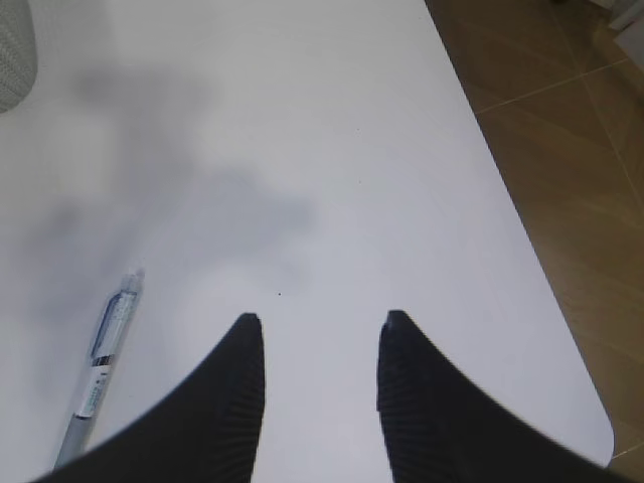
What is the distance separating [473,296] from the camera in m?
0.36

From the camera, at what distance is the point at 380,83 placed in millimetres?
384

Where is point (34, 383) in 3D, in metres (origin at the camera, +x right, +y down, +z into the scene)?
(-0.192, 0.107, 0.330)

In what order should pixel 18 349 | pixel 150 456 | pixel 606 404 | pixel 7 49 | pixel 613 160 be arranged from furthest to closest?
pixel 613 160 > pixel 606 404 > pixel 18 349 > pixel 7 49 > pixel 150 456

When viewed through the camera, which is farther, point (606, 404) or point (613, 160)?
point (613, 160)

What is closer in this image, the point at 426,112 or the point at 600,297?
the point at 426,112

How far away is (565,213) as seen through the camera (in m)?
1.09

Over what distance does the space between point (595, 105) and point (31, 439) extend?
1208mm

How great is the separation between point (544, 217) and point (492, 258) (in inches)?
31.38

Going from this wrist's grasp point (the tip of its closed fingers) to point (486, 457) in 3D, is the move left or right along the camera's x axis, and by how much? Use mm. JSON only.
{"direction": "right", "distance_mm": 22}

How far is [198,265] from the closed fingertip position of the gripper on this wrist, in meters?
0.25

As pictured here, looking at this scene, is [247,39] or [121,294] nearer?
[121,294]

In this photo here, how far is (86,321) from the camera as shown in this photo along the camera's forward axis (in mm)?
339

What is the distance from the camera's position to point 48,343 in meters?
0.34

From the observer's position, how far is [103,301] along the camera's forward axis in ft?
1.12

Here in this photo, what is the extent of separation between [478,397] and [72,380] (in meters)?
0.33

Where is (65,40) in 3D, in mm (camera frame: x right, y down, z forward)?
(-192, -135, 370)

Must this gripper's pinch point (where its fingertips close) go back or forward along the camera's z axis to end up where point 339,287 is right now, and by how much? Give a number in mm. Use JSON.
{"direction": "forward", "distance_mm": 236}

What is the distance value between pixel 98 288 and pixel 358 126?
8.68 inches

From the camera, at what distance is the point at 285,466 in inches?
13.23

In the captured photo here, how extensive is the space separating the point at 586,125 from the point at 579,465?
48.09 inches

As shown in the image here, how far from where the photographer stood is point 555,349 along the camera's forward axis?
364 millimetres

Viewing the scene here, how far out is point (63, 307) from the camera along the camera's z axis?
34.0 centimetres

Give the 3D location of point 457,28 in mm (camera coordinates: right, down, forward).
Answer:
(303, -441, 1130)

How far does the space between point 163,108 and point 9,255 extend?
0.15 meters

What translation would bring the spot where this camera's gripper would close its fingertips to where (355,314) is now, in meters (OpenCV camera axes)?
(0.024, 0.040, 0.234)

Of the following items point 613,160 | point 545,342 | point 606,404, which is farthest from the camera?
point 613,160
